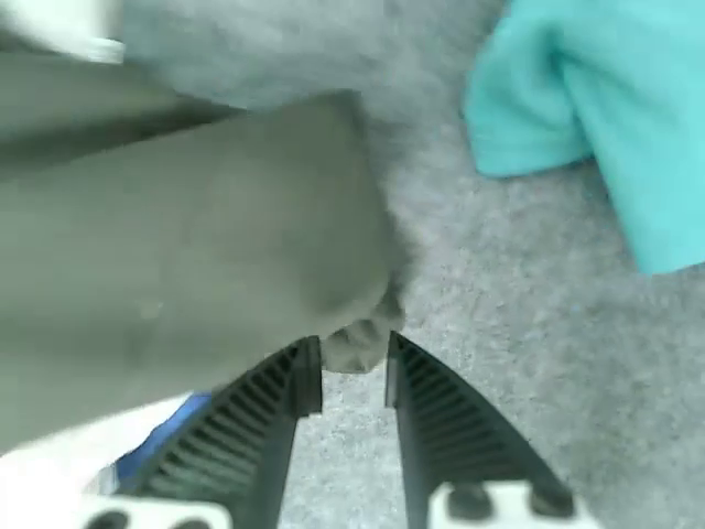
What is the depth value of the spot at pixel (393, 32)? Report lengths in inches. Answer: 7 inches.
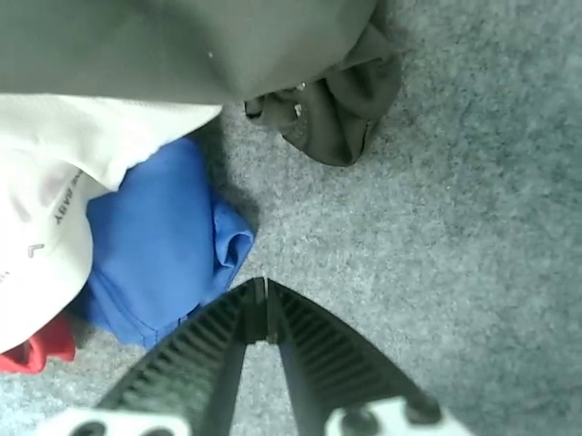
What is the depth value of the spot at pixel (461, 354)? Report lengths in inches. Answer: 8 inches.
